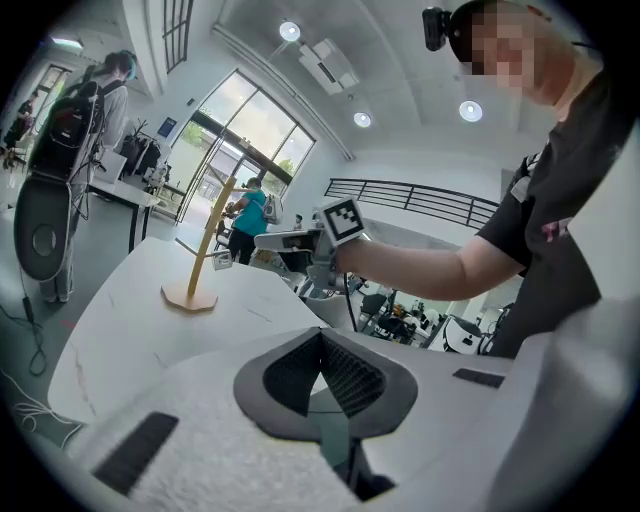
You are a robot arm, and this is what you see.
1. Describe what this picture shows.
A fisheye view over a white table in a bright, high-ceilinged room shows a wooden stand, a person in a dark shirt holding a gripper device with a black-and-white marker, and other people in the background.
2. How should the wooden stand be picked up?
Grip its upright post firmly, keep clear of the pegs, and lift it straight up so it doesn't tip.
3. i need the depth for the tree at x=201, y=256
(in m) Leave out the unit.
0.34
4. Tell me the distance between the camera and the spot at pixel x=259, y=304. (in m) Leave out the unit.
0.51
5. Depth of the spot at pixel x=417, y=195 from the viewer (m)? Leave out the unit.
3.35
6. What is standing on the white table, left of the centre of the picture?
It is a wooden stand with an upright post, short pegs and a flat base.
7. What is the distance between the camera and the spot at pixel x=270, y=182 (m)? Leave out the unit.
4.38
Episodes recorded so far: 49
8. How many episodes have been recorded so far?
49 episodes
